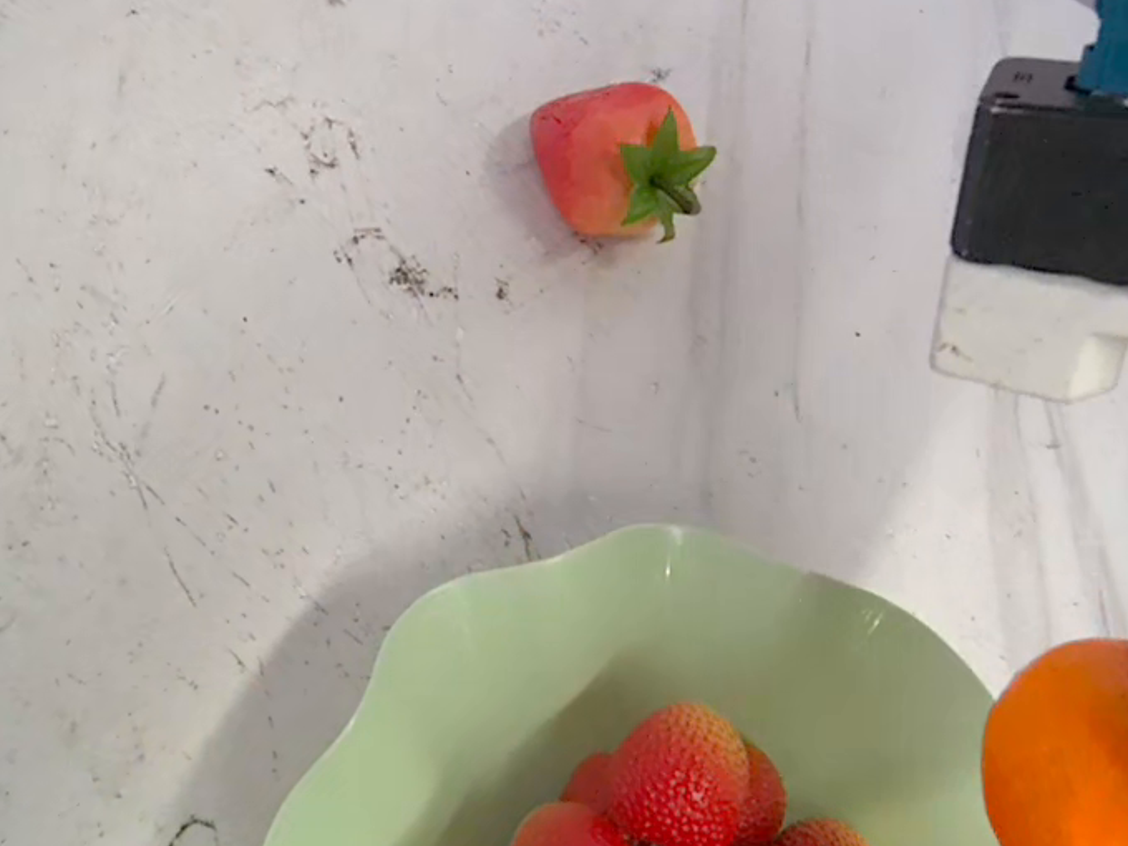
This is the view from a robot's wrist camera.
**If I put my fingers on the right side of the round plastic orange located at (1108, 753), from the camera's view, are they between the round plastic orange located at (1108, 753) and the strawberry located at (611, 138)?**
no

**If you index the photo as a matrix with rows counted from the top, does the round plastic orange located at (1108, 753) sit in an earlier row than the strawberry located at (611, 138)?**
no

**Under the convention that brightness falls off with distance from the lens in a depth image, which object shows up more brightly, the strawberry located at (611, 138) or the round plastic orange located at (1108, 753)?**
the round plastic orange

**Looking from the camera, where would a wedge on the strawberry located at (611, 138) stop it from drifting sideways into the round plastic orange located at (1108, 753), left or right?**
right

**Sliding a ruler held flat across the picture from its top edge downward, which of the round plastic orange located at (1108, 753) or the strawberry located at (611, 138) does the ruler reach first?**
the strawberry

